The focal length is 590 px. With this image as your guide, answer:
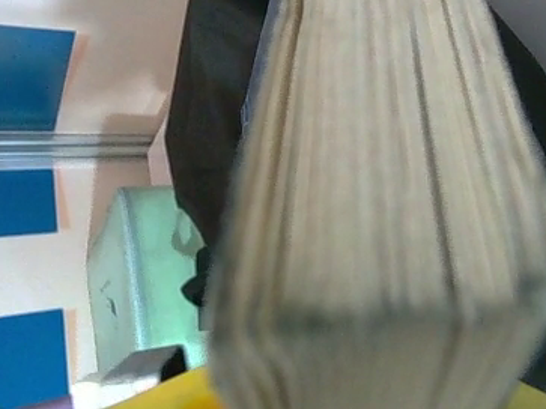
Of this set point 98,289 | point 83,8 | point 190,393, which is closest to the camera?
point 190,393

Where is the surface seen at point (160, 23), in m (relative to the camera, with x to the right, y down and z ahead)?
(-0.129, -0.209, 0.676)

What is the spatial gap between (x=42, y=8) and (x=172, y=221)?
0.865 feet

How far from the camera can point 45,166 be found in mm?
903

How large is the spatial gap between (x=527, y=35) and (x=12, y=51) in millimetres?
603

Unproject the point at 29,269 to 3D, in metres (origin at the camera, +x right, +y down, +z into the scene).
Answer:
(-0.329, 0.087, 0.850)

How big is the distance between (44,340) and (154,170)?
0.891 ft

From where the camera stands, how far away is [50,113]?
2.734ft

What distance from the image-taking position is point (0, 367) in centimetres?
80.0

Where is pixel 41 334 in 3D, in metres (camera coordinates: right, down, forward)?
(-0.303, 0.169, 0.830)

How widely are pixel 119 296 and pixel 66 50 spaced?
0.958 feet

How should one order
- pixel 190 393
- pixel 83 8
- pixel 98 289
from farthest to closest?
pixel 98 289, pixel 83 8, pixel 190 393

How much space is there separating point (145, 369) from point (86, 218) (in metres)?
0.697

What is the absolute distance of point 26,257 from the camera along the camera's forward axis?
2.801 feet

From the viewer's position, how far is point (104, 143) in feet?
3.037

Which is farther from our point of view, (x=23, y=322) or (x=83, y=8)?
(x=23, y=322)

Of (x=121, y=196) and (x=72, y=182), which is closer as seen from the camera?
(x=121, y=196)

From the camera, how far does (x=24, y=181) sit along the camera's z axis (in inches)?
34.85

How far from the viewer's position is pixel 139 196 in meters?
0.677

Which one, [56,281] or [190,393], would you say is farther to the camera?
[56,281]

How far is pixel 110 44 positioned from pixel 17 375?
43.6 centimetres

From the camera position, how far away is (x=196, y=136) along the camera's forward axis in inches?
18.94

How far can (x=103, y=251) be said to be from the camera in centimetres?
75.5
